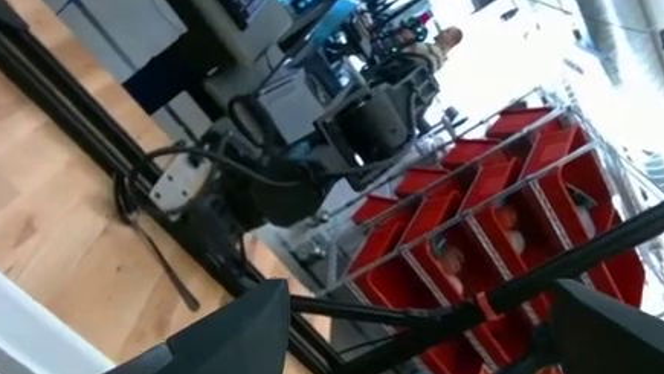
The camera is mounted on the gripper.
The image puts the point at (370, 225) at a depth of 3.09 metres.
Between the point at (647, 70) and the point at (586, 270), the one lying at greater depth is the point at (647, 70).
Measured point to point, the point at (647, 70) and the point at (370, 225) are 3.32 metres apart.
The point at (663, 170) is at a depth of 4.65 metres.
